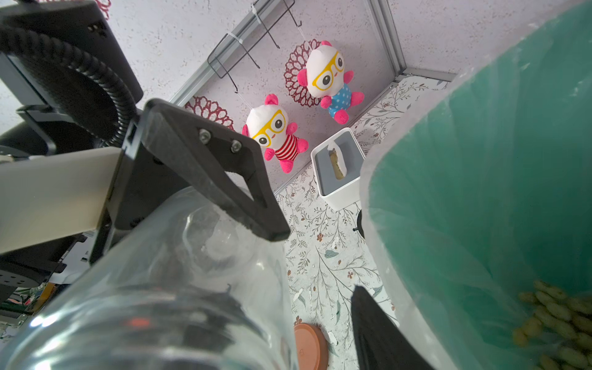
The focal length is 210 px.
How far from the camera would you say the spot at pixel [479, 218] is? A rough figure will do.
Roughly 204 mm
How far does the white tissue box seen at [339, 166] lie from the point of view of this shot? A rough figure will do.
Roughly 490 mm
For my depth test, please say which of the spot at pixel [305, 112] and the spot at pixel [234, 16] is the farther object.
The spot at pixel [305, 112]
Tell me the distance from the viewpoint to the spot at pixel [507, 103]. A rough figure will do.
Roughly 150 mm
